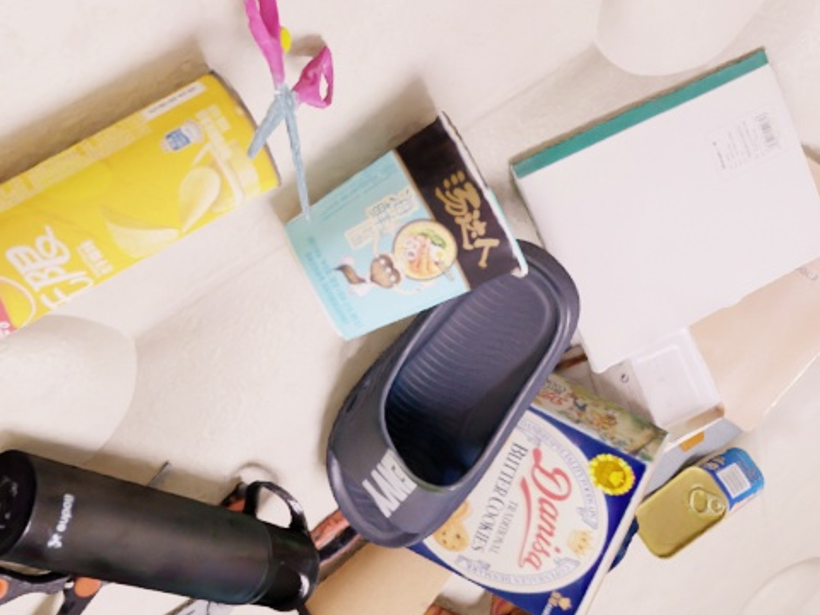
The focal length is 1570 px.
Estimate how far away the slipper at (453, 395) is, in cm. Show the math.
Opposite edges: (557, 260), (347, 522)
Physical size across the view ≈ 22.4 cm
Size in pixels = √((557 - 347)² + (522 - 260)²) = 336 px
Depth = focal length × physical size / size in pixels = 1570 × 22.4 / 336 = 104.7 cm
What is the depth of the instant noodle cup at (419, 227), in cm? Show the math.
Opposite edges: (313, 291), (493, 193)
Physical size across the view ≈ 12.3 cm
Size in pixels = √((493 - 313)² + (291 - 193)²) = 205 px
Depth = focal length × physical size / size in pixels = 1570 × 12.3 / 205 = 94.2 cm
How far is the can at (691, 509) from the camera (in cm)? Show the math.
Opposite edges: (640, 540), (751, 457)
Physical size across the view ≈ 12.7 cm
Size in pixels = √((751 - 640)² + (540 - 457)²) = 139 px
Depth = focal length × physical size / size in pixels = 1570 × 12.7 / 139 = 143.4 cm
